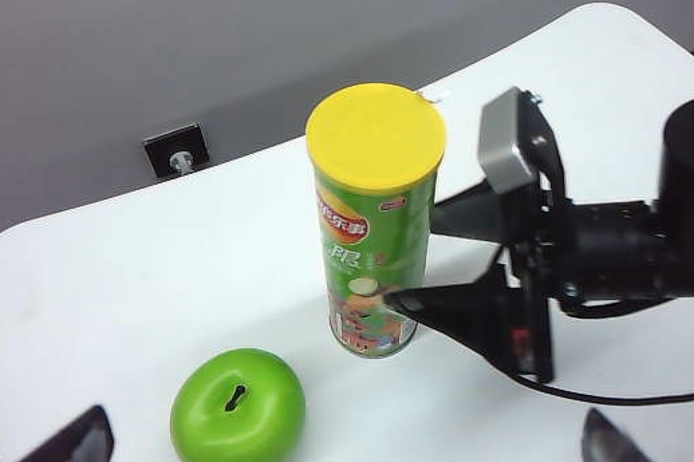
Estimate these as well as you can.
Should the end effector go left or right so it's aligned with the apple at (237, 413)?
left

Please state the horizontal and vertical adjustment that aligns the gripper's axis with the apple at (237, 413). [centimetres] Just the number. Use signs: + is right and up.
-8.8, -20.6

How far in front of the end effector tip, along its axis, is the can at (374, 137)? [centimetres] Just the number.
21.1

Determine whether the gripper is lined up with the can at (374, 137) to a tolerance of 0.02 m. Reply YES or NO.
NO

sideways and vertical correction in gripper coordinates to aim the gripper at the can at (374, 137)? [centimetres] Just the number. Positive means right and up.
-0.7, -4.6

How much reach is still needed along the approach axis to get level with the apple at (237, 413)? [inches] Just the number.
7.1

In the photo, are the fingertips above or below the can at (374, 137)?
below

